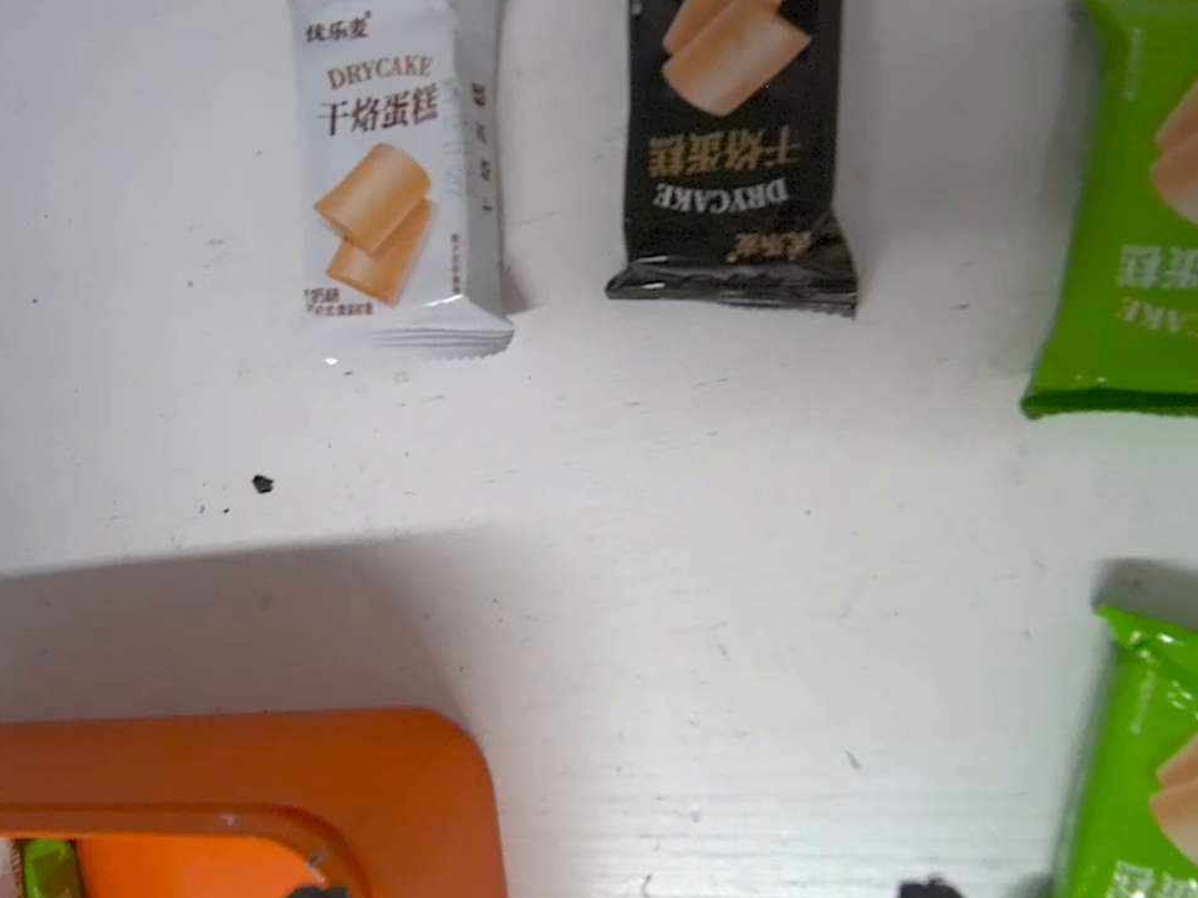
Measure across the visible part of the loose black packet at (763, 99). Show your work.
Real size ≈ 4.2 cm
Endpoints: (630, 96), (836, 101)
Size in pixels = √((836 − 630)² + (101 − 96)²) = 206 px
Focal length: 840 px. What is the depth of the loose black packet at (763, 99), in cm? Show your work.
Distance = focal length × real size ÷ size in pixels = 840 × 4.2 ÷ 206 = 17.1 cm
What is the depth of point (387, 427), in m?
0.211
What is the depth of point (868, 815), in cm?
18.8
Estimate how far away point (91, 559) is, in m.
0.236
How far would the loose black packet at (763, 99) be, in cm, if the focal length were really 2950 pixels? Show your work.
Distance = focal length × real size ÷ size in pixels = 2950 × 4.2 ÷ 206 = 60.1 cm
